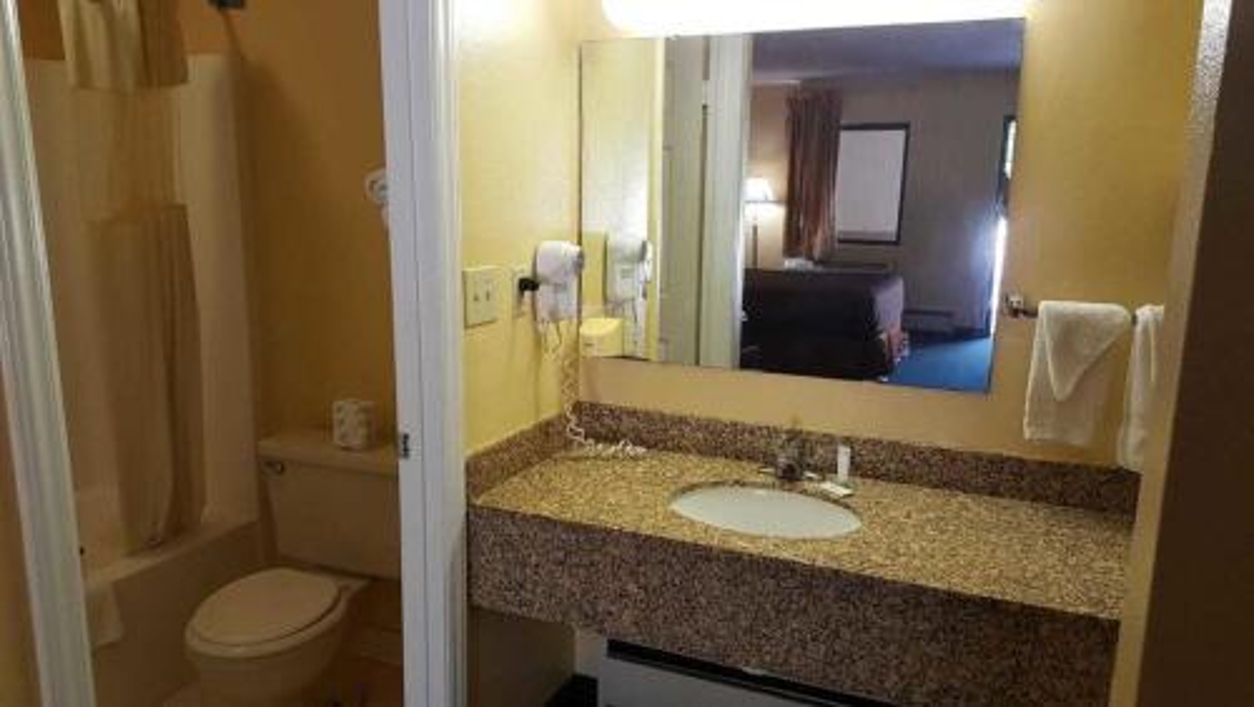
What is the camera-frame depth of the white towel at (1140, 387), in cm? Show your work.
Edge pixels: (1151, 304), (1130, 470)
Actual size parallel to the image plane ~ 28.4 cm
Size in pixels = sqrt((1151 - 1130)**2 + (470 - 304)**2) = 167 px
Focal length ~ 820 px
Depth = focal length * actual size / size in pixels = 820 * 28.4 / 167 = 139.4 cm
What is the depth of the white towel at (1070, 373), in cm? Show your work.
Edge pixels: (1088, 301), (1067, 445)
Actual size parallel to the image plane ~ 26.5 cm
Size in pixels = sqrt((1088 - 1067)**2 + (445 - 301)**2) = 146 px
Depth = focal length * actual size / size in pixels = 820 * 26.5 / 146 = 148.8 cm
